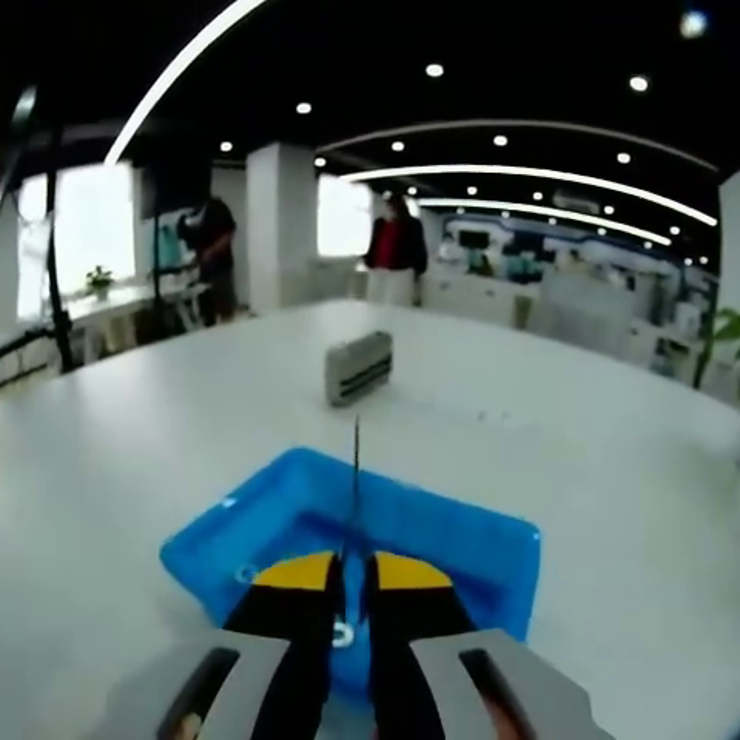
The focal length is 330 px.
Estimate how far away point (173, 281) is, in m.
2.06
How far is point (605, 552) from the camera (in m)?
0.17
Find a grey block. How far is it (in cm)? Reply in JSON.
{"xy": [358, 366], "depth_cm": 38.7}
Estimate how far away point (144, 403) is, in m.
0.39
